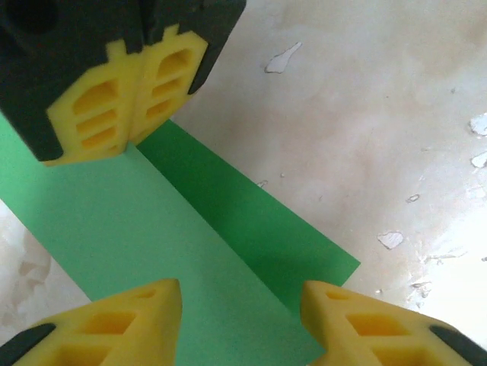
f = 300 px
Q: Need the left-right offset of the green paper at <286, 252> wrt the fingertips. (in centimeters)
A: Right 1.8 centimetres
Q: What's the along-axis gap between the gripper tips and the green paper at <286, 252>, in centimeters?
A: Approx. 2.5 centimetres
